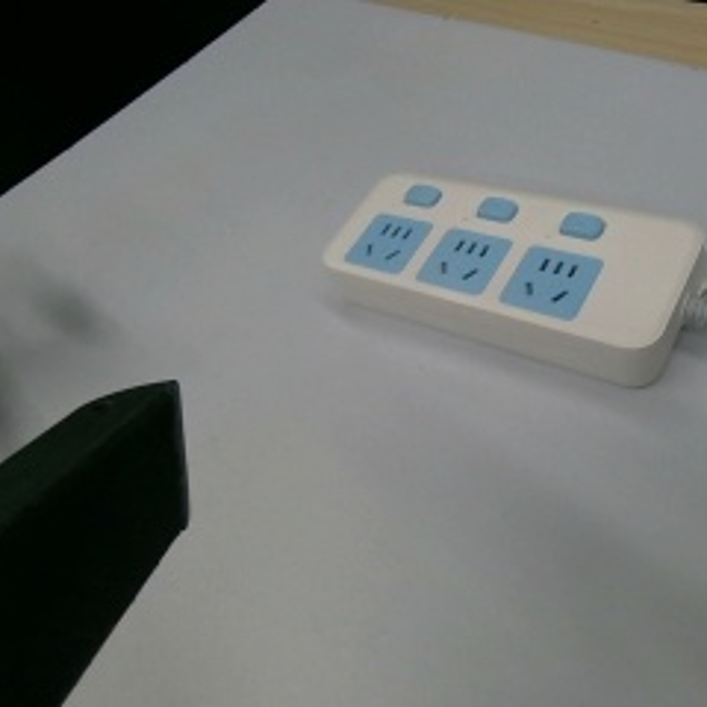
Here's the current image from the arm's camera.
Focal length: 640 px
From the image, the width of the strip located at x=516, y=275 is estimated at 7 centimeters.
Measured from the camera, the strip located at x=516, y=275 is 27 centimeters away.
